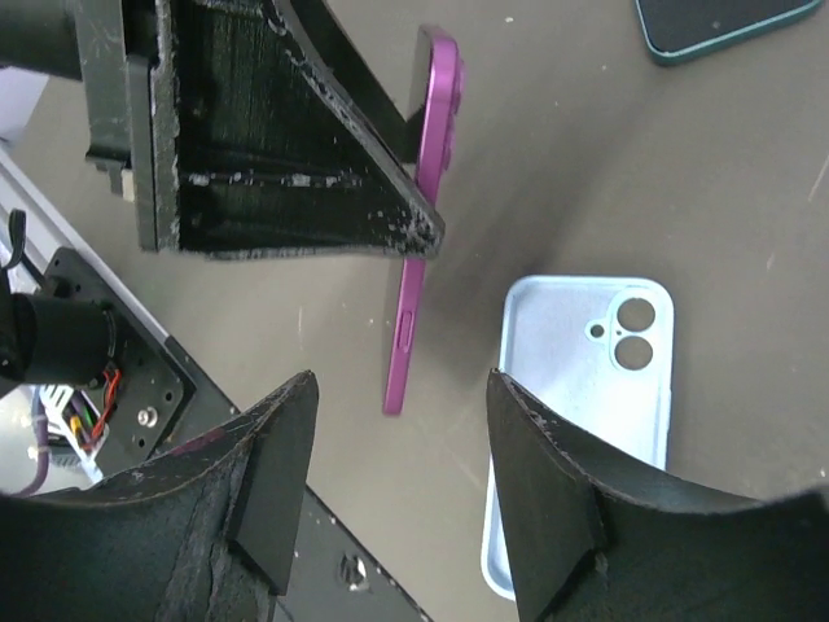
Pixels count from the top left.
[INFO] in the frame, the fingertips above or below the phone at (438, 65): below
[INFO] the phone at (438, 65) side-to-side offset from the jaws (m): right: 0.011
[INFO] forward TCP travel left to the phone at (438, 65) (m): 0.063
